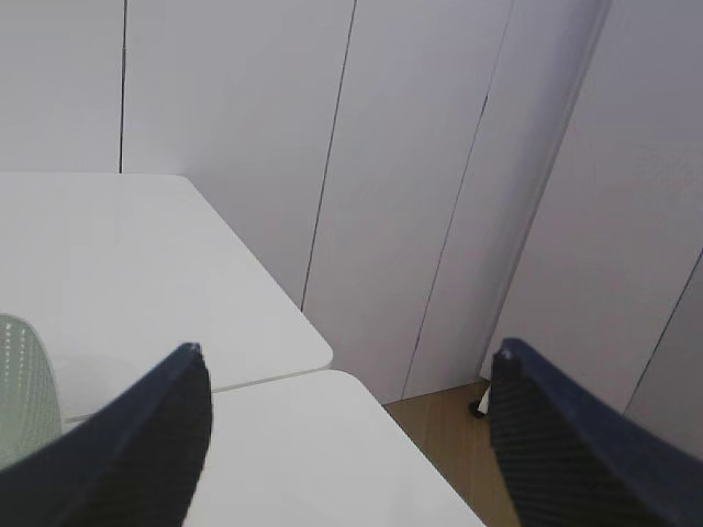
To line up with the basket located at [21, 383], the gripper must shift left.
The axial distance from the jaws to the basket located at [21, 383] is 0.203 metres.
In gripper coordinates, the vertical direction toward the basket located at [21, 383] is down.
